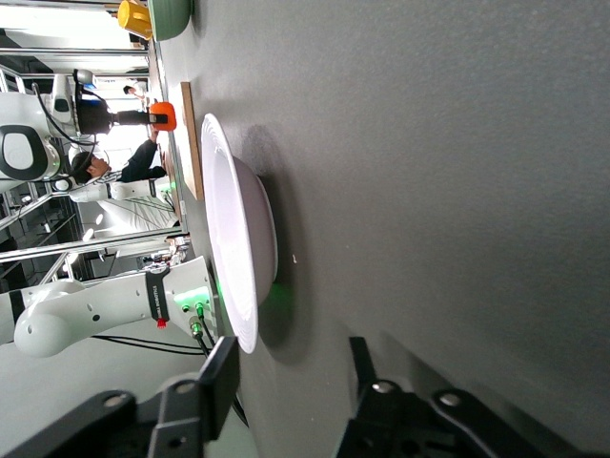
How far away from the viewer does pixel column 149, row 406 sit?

around 0.115 m

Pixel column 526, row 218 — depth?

around 0.094 m

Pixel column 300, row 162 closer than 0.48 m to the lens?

yes

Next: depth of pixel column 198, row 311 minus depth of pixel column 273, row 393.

around 0.419 m

